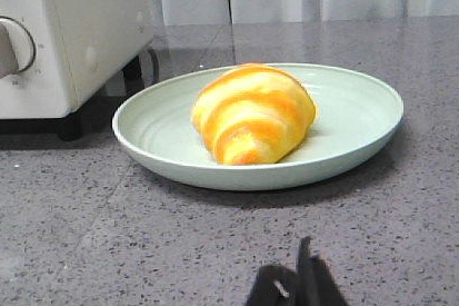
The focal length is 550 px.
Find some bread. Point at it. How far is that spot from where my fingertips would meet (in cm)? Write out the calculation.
Where the fingertips would meet: pixel (297, 305), depth ≈ 11.7 cm
Bread: pixel (252, 112), depth ≈ 33.8 cm
Forward = object depth − fingertip depth = 33.8 − 11.7 = 22.1 cm
Right of the fingertips ≈ -2.2 cm
Down from the fingertips ≈ -5.8 cm
Distance = √(forward² + right² + down²) = √(22.1² + (-2.2)² + (-5.8)²) = 23.0 cm
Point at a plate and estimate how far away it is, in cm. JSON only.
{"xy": [360, 125], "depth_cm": 39.3}
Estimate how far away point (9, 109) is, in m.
0.37
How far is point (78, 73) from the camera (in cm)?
38.3
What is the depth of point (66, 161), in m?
0.38
